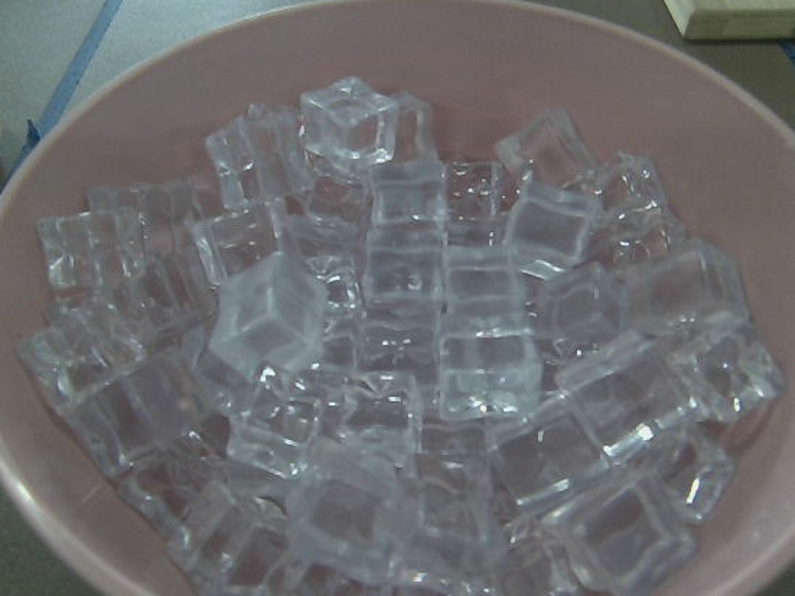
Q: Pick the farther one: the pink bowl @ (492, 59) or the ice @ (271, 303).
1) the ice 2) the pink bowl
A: 2) the pink bowl
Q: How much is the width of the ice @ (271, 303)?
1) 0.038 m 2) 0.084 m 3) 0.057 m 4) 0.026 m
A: 4) 0.026 m
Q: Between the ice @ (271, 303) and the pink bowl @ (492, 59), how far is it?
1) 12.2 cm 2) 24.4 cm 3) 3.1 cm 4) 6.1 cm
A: 1) 12.2 cm
